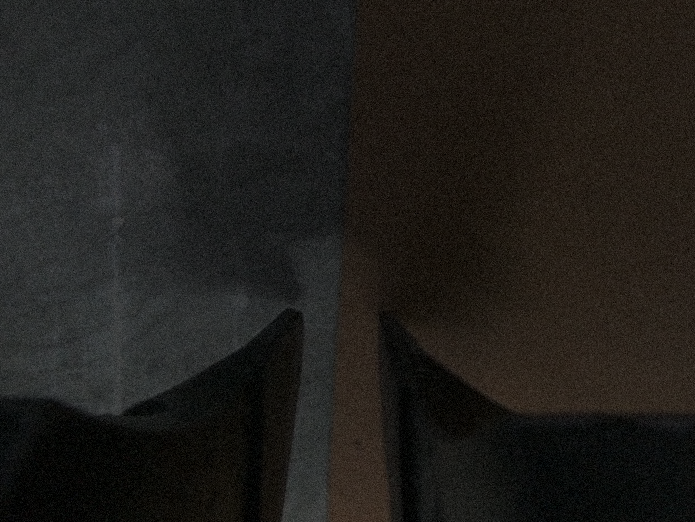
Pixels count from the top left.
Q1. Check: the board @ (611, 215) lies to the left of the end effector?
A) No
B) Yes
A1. A) No

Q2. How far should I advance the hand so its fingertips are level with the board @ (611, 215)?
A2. 1.1 cm

